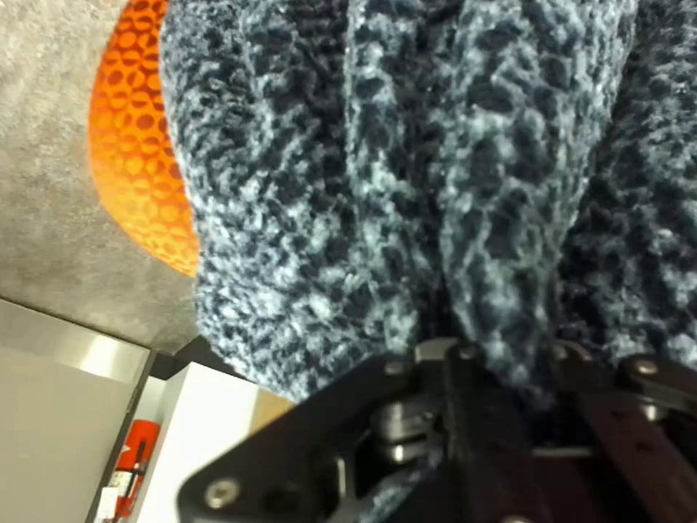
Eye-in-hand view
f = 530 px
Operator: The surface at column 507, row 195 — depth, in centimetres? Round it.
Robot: Maybe 11 centimetres.
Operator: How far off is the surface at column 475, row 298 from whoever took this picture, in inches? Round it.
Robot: Somewhere near 5 inches.
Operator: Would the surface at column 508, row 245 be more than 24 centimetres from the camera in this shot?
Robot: No.
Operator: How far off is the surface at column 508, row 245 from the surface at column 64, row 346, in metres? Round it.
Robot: Around 3.21 metres.
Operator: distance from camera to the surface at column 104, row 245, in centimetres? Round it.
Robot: The surface at column 104, row 245 sits about 223 centimetres away.
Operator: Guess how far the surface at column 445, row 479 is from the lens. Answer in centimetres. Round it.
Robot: Close to 9 centimetres.
